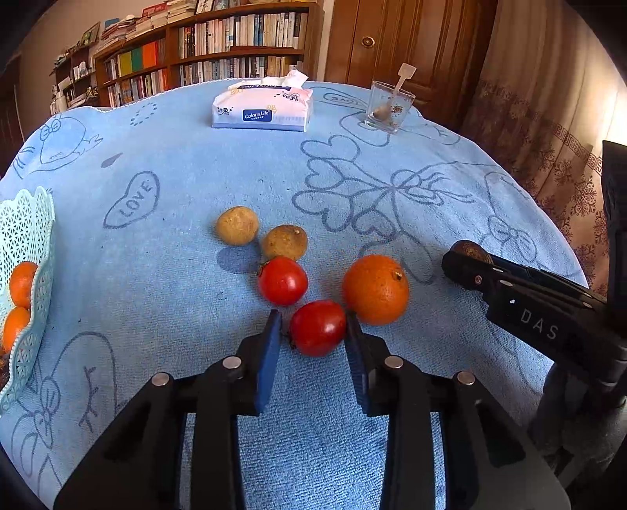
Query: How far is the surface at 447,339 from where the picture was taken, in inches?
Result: The depth is 5.2in.
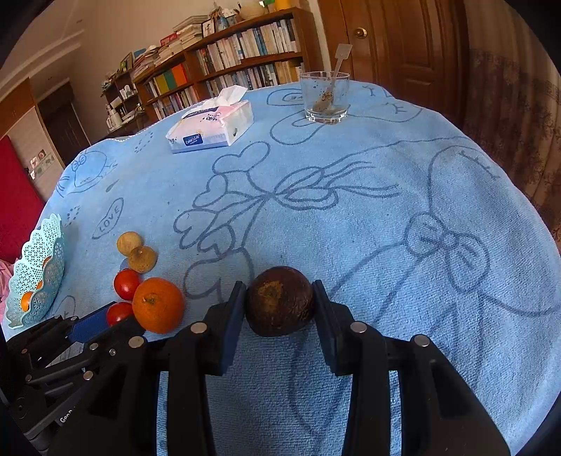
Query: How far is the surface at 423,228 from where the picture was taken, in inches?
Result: The depth is 5.5in.
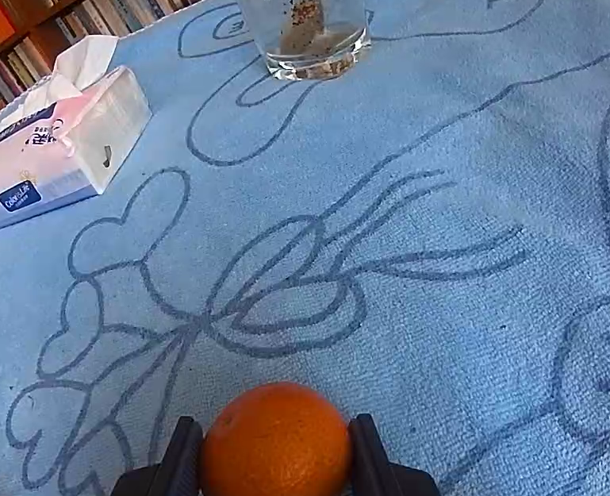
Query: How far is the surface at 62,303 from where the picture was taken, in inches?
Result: The depth is 8.6in.
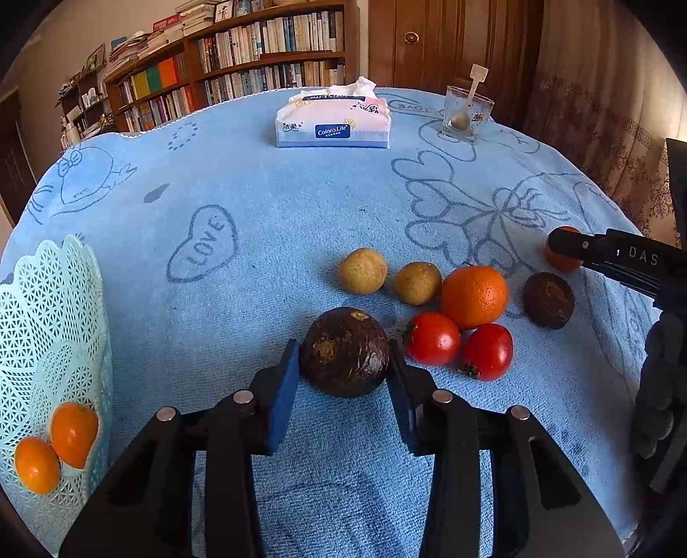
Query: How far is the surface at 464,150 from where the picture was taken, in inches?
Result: The depth is 11.1in.
